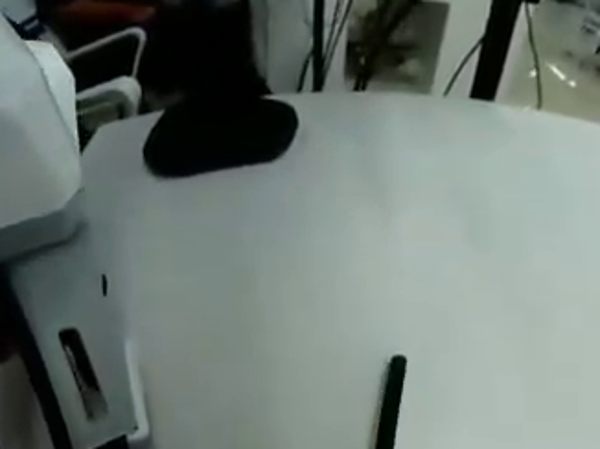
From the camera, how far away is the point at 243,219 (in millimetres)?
208

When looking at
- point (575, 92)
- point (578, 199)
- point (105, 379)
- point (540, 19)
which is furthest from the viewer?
point (540, 19)

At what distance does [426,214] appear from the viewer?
0.21 meters

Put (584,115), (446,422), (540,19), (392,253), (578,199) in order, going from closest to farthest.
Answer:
(446,422), (392,253), (578,199), (584,115), (540,19)

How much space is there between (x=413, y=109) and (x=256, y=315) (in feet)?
0.71

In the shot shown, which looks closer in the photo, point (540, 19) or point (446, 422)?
point (446, 422)

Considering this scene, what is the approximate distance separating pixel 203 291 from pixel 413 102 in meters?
0.23

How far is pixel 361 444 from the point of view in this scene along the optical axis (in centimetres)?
12.1

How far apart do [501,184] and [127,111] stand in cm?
78.9

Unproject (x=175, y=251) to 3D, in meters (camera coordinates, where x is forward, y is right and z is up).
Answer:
(0.195, -0.064, -0.011)

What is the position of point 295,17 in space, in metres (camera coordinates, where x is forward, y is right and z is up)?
(1.424, -0.052, 0.847)

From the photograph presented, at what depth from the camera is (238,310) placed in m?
0.17

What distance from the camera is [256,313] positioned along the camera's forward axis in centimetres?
16.5

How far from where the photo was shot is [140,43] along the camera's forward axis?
96.5cm

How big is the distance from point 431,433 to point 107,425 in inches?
4.39

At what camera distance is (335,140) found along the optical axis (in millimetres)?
262

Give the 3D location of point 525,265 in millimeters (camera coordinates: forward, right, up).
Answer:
(178, 117, -17)

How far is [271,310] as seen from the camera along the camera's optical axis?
0.17m

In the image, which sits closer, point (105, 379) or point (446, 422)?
point (105, 379)

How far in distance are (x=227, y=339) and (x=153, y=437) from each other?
0.05 meters

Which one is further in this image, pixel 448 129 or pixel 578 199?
pixel 448 129

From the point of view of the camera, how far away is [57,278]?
0.312 ft

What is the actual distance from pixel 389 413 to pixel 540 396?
0.223 feet
